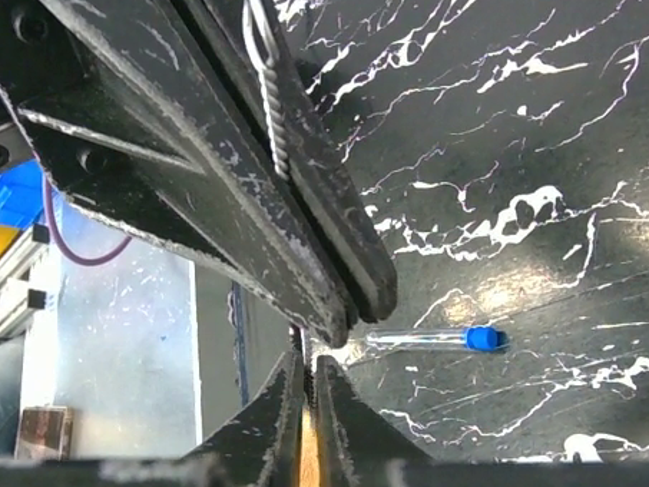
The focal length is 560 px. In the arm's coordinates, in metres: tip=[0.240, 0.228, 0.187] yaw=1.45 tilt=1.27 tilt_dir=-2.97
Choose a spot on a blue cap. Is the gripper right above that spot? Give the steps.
Blue cap: pixel (483, 338)
Going straight down, the gripper lands at: (564, 404)
Offset right in the picture: about -0.034 m
Offset up in the picture: about 0.036 m
Picture right, in the arm's axes = (cos(yaw), sin(yaw)) = (cos(1.45), sin(1.45)) = (0.121, 0.993)
Picture up, in the arm's axes = (-sin(yaw), cos(yaw)) = (-0.993, 0.121)
Move = offset right * picture right + offset up * picture up = -0.034 * (0.121, 0.993) + 0.036 * (-0.993, 0.121) = (-0.040, -0.029) m
Target = tip + move = (0.240, 0.228) + (-0.040, -0.029) = (0.200, 0.199) m
Length of the move = sqrt((-0.040)^2 + (-0.029)^2) = 0.049 m
Lined up (within 0.02 m)? 0.049 >= 0.02, so no
